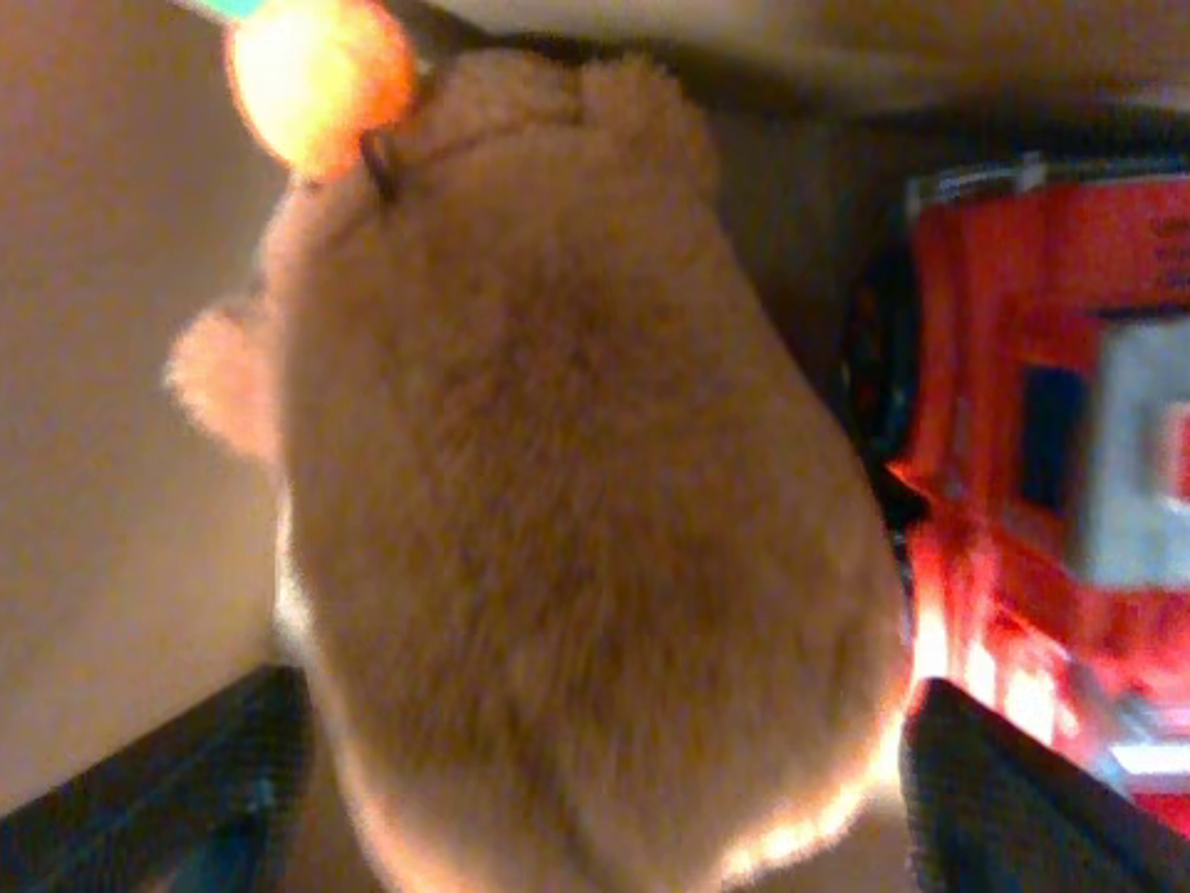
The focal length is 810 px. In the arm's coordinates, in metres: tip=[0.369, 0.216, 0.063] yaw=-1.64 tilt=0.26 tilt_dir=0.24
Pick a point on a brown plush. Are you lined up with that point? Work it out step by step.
Brown plush: pixel (588, 599)
Where the gripper would land: (593, 738)
Gap right in the picture ~ -0.001 m
Gap up in the picture ~ 0.016 m
Picture right, in the arm's axes = (cos(yaw), sin(yaw)) = (cos(-1.64), sin(-1.64)) = (-0.069, -0.998)
Picture up, in the arm's axes = (-sin(yaw), cos(yaw)) = (0.998, -0.069)
Move = gap right * picture right + gap up * picture up = -0.001 * (-0.069, -0.998) + 0.016 * (0.998, -0.069) = (0.016, 0.000) m
Goal = tip + move = (0.369, 0.216) + (0.016, 0.000) = (0.385, 0.216) m
Distance to move = sqrt(0.016**2 + 0.000**2) = 0.016 m
Lined up (within 0.02 m)? 0.016 < 0.02, so yes
